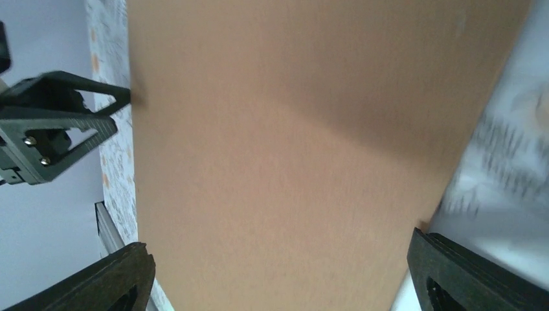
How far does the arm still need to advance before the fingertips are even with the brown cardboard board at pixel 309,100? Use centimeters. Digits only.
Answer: 5.0
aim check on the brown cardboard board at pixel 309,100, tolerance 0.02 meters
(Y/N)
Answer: N
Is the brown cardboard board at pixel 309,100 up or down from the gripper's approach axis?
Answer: up
